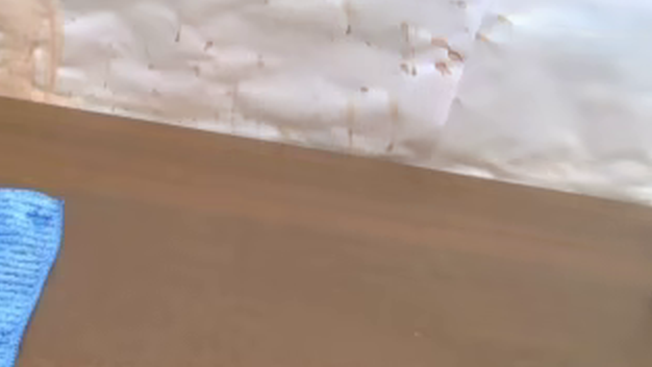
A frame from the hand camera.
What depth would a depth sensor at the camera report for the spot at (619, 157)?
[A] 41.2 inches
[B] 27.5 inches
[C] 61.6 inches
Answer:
B
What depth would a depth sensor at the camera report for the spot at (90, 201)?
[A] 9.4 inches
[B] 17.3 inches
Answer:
B
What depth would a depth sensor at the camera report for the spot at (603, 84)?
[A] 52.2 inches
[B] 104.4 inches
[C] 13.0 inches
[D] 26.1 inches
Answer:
D
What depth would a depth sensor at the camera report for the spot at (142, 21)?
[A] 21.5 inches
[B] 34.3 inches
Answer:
A
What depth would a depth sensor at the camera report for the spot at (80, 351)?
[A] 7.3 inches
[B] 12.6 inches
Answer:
B
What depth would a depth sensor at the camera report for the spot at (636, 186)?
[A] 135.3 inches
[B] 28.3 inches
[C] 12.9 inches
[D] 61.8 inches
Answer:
B
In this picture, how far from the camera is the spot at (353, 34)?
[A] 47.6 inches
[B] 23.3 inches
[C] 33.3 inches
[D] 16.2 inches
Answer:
B
